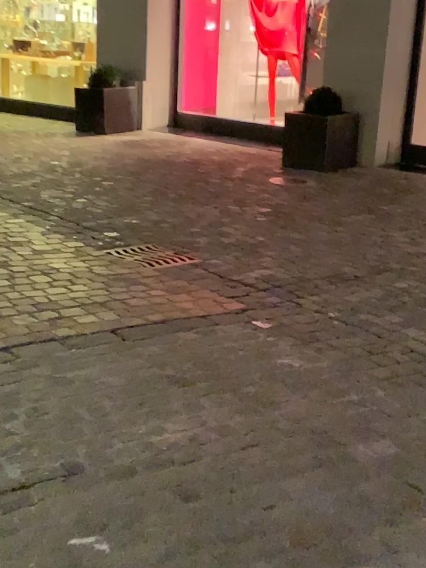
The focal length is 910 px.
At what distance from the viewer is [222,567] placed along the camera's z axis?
7.07ft

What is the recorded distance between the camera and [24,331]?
3.73 metres

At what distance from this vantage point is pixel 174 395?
10.3 feet

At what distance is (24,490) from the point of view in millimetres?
2467

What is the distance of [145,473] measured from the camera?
8.52ft

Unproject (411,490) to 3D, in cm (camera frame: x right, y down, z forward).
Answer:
(56, 58, 258)

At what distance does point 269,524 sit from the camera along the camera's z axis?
235 cm

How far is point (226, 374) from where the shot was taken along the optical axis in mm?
3366

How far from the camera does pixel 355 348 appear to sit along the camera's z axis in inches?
147

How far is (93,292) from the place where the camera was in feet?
14.1
